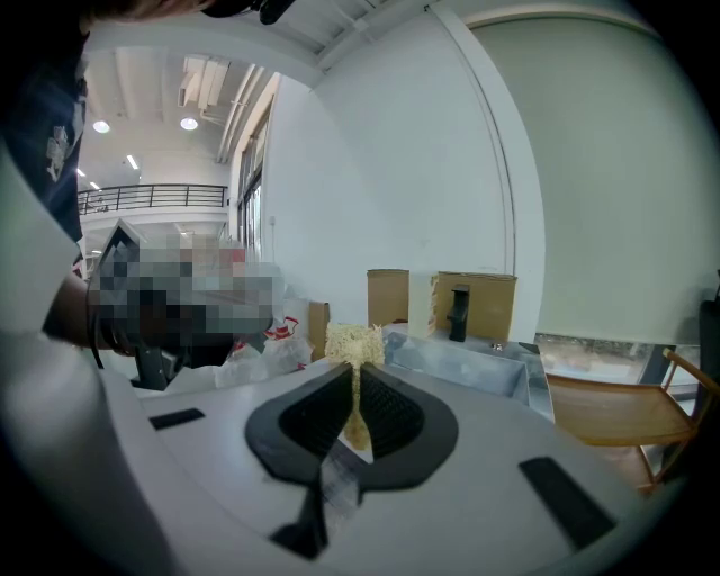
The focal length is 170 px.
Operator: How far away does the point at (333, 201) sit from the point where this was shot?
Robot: 96.8cm
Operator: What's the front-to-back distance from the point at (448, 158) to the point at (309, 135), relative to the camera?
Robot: 57.4cm
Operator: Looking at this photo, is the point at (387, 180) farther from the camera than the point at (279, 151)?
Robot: No
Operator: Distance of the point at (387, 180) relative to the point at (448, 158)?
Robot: 28.3cm
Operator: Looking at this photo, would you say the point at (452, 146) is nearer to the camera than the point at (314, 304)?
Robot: Yes
